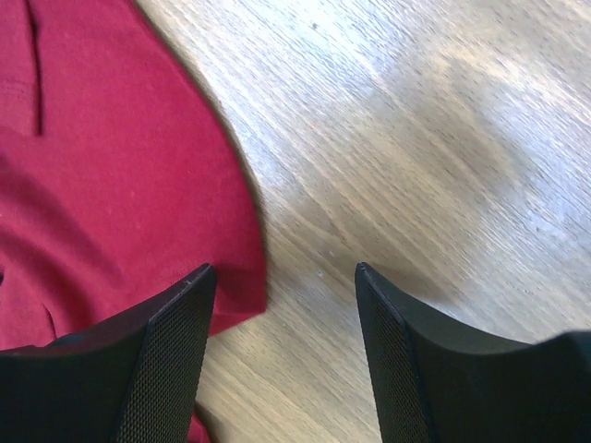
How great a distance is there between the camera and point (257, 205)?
0.157 metres

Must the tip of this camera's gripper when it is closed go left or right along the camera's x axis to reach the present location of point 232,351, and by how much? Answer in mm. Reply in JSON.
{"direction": "left", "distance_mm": 28}

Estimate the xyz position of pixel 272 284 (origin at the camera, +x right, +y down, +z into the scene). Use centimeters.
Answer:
(-1.2, 2.8, 16.7)

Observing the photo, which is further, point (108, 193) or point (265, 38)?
point (108, 193)

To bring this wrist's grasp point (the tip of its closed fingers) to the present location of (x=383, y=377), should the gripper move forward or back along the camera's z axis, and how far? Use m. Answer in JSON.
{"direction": "back", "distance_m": 0.044}

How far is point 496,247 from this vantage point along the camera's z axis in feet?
0.431

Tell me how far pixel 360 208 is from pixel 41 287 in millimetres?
182

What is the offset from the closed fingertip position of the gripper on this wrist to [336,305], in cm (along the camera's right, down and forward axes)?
(2.3, 1.7, 1.0)

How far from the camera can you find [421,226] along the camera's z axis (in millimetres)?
137

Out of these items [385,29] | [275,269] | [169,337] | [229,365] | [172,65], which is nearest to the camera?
[169,337]

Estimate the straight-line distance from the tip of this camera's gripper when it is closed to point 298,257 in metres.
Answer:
0.012

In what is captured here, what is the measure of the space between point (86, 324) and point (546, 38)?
24.6 centimetres

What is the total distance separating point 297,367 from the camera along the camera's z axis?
0.580ft

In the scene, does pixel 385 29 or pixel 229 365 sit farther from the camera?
pixel 229 365

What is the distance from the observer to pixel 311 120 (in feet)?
0.455

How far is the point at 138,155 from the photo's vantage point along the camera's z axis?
6.53 inches

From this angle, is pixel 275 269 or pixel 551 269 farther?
pixel 275 269

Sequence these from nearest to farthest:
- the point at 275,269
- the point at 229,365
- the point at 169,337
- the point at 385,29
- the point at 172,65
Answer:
the point at 169,337, the point at 385,29, the point at 172,65, the point at 275,269, the point at 229,365

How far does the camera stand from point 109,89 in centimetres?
15.9

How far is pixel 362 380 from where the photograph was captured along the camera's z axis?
167 mm

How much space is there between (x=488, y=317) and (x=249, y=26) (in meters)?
0.144

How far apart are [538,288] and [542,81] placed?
72 millimetres

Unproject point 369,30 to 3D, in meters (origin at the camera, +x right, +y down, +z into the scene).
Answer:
(0.025, -0.066, 0.123)

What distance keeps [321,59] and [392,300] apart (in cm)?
8.8

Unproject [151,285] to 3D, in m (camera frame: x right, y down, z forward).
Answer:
(-0.074, 0.032, 0.184)

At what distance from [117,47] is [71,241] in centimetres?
10.3

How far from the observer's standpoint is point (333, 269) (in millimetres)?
155
